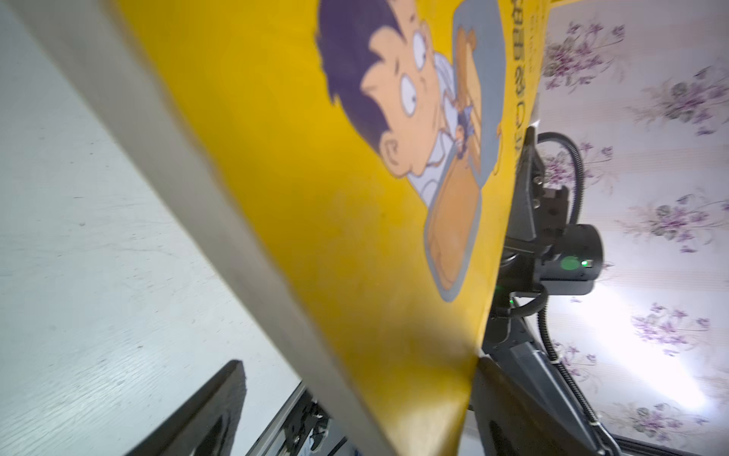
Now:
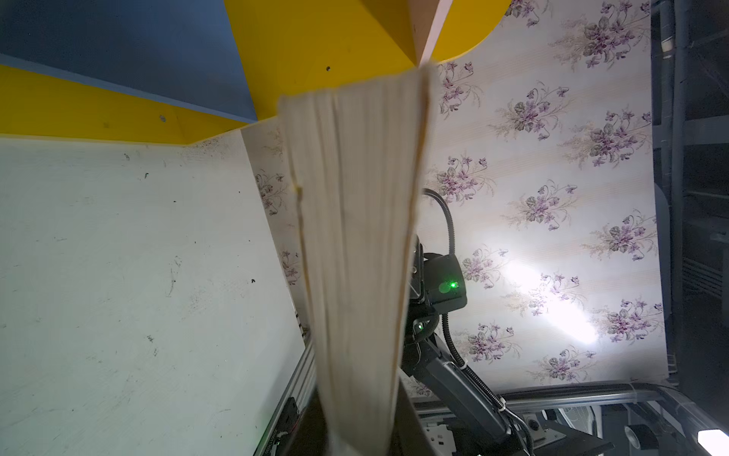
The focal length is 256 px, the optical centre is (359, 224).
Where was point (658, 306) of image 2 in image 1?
out of view
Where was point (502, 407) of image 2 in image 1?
[594, 426]
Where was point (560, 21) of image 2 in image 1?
out of view
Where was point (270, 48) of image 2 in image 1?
out of view
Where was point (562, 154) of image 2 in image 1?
out of view
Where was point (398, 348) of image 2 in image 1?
moved
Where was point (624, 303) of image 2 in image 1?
out of view
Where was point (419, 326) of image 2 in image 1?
[517, 301]
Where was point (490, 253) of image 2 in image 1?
hidden
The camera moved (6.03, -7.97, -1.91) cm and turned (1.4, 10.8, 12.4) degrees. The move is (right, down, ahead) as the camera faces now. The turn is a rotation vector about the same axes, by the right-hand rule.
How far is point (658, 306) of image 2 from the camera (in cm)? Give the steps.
Same point in image 1: out of view, so can't triangulate
Estimated depth ≈ 66.2 cm
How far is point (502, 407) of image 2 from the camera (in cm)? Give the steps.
Same point in image 1: (594, 426)
Lens distortion: small, but non-square pixels can throw off triangulation
Estimated depth ≈ 40.2 cm
